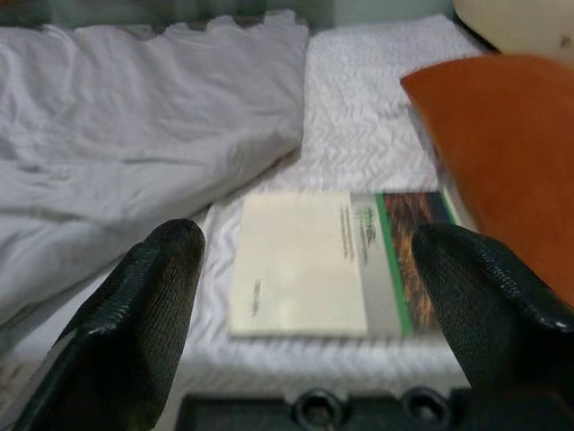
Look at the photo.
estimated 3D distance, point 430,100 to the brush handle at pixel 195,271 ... Not in view.
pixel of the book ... 332,260
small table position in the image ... Small table not found.
